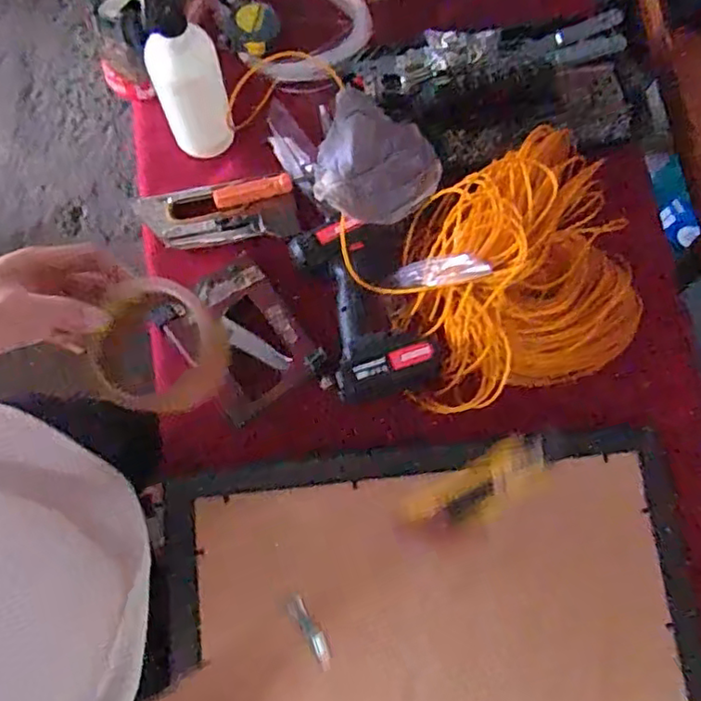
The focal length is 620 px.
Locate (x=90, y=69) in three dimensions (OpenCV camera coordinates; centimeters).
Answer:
(-65.4, -70.8, 155.5)

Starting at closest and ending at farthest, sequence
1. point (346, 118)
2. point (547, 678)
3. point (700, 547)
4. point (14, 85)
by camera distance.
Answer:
1. point (547, 678)
2. point (346, 118)
3. point (700, 547)
4. point (14, 85)

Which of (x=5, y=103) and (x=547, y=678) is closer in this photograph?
(x=547, y=678)

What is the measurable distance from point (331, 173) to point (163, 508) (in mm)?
387

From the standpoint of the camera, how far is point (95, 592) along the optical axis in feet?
1.288

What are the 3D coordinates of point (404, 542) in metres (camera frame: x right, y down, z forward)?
(0.055, 0.196, 0.629)

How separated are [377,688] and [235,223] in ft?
1.656

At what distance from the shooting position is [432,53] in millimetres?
716

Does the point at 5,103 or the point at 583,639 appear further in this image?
the point at 5,103

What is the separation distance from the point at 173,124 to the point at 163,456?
35.5cm

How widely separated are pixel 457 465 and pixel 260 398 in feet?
0.709

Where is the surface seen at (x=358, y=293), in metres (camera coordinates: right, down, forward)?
(0.008, -0.061, 0.658)

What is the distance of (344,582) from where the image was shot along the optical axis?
2.056 ft

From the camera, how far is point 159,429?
0.638 metres

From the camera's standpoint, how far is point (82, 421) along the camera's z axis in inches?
24.52

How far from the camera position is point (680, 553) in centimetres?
80.8

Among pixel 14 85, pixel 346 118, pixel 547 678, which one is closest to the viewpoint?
pixel 547 678

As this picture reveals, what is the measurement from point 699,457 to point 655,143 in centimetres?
40.4

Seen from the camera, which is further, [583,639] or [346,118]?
[346,118]

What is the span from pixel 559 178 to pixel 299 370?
339 mm

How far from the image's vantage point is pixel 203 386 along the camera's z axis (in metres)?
0.650

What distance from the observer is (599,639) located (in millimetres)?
601

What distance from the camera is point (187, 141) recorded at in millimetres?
699
